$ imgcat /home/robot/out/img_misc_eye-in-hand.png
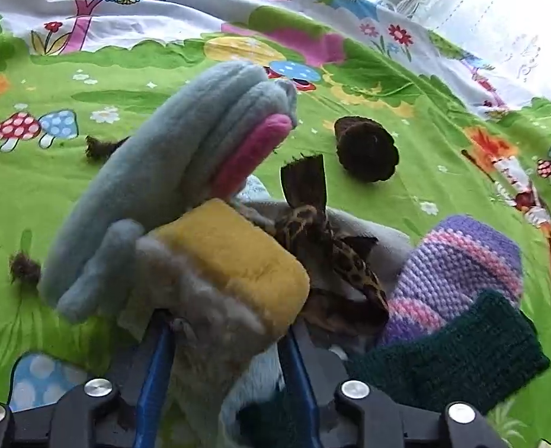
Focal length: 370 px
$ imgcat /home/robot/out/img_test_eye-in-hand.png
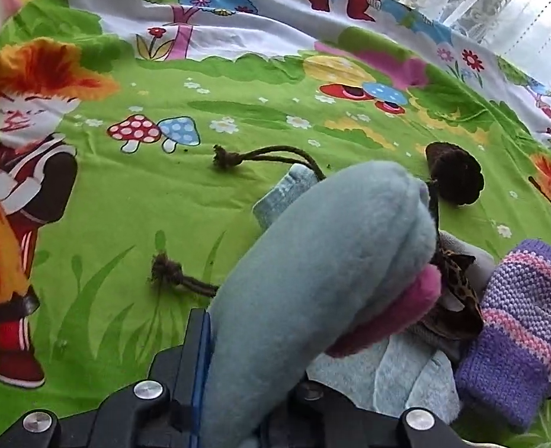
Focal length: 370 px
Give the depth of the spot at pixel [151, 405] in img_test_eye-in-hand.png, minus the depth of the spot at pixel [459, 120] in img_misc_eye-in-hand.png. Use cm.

-36.2 centimeters.

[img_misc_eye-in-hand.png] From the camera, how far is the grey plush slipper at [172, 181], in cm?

11.2 centimeters.

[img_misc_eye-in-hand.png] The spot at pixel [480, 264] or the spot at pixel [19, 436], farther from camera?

The spot at pixel [480, 264].

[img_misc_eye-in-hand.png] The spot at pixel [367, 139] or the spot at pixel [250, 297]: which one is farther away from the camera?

The spot at pixel [367, 139].

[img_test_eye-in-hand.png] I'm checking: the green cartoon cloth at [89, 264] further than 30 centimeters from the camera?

No.

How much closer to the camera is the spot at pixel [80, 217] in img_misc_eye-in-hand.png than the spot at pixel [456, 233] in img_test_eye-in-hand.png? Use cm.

16.3 centimeters.

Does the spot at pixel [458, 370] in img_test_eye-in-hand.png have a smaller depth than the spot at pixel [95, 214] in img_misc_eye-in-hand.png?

No.

